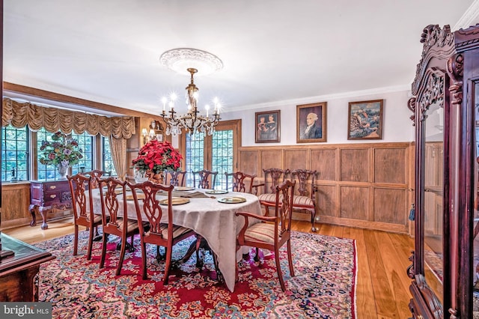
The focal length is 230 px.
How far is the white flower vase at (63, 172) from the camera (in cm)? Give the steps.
Edges: (63, 163), (63, 179)
Physical span ≈ 31.7 cm
Apparent span = 179 - 163 = 16 px
Depth = focal length × physical span / apparent span = 230 × 31.7 / 16 = 455.7 cm
